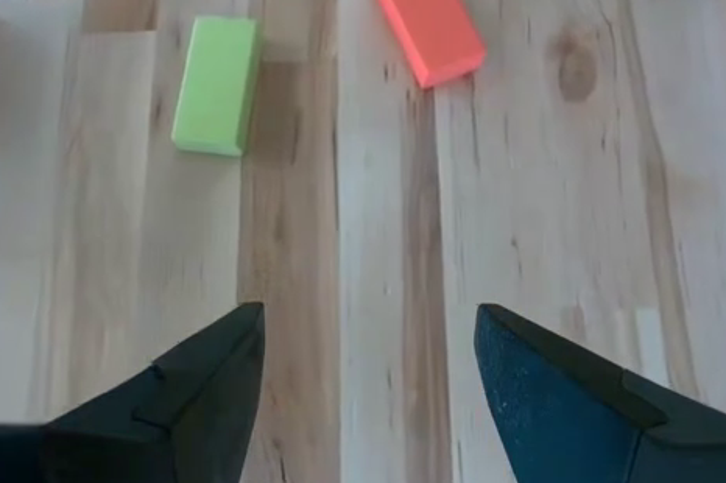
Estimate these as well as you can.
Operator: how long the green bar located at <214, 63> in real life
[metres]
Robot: 0.06
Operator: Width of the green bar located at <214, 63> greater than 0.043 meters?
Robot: no
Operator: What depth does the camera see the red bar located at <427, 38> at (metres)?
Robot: 0.22
